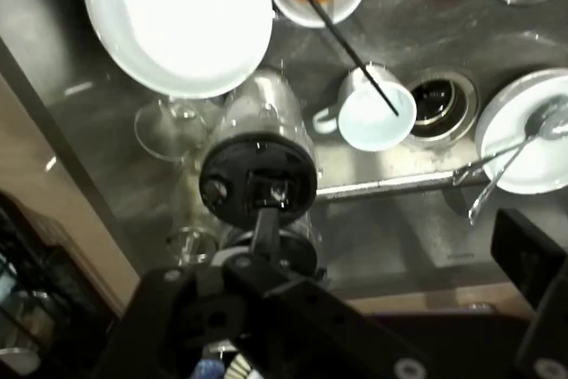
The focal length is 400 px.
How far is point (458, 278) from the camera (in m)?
0.467
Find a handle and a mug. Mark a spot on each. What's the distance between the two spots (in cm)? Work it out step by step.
Handle: pixel (474, 211), depth ≈ 53.0 cm
Mug: pixel (361, 115), depth ≈ 47.6 cm
Gap in the image plane ≈ 19.7 cm
Depth gap = 53.0 - 47.6 = 5.4 cm
Total distance = √(gap in the image plane² + depth gap²) = √(19.7² + 5.4²) = 20.4 cm
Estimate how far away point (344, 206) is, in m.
0.605
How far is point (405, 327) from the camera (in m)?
0.090
